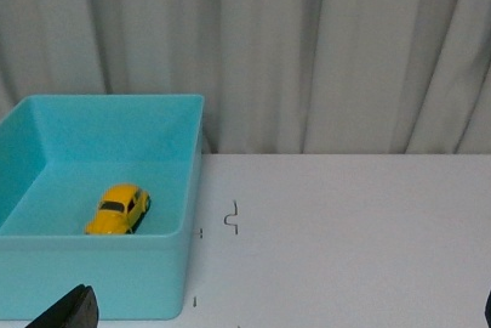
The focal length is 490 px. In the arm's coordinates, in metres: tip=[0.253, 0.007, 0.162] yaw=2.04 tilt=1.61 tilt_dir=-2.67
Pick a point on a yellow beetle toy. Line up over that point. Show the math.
Yellow beetle toy: pixel (118, 209)
Spot straight below the gripper: below the image
Offset right in the image ≈ -0.130 m
Offset up in the image ≈ 0.345 m
Image right, in the arm's axes = (cos(yaw), sin(yaw)) = (cos(2.04), sin(2.04)) = (-0.452, 0.892)
Image up, in the arm's axes = (-sin(yaw), cos(yaw)) = (-0.892, -0.452)
Move = offset right * image right + offset up * image up = -0.130 * (-0.452, 0.892) + 0.345 * (-0.892, -0.452) = (-0.249, -0.272) m
New position = tip + move = (0.253, 0.007) + (-0.249, -0.272) = (0.004, -0.265) m
Distance to move = sqrt((-0.249)^2 + (-0.272)^2) = 0.369 m
Lined up already (within 0.02 m)? 0.369 >= 0.02, so no
